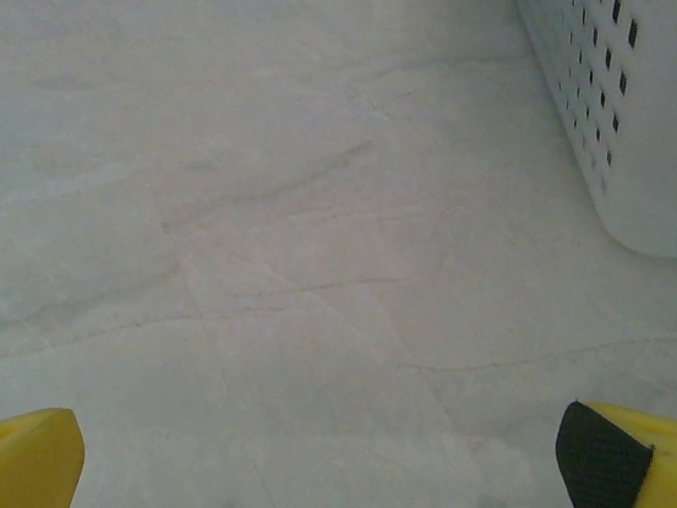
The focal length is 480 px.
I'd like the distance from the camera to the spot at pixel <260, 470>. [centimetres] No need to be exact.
14 cm

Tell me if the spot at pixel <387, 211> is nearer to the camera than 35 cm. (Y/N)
Y

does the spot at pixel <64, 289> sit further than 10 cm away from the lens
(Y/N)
Y

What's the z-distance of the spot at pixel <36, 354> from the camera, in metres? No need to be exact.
0.16 m

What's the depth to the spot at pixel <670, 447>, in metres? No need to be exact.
0.07 m

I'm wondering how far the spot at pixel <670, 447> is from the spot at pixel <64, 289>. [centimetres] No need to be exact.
19 cm

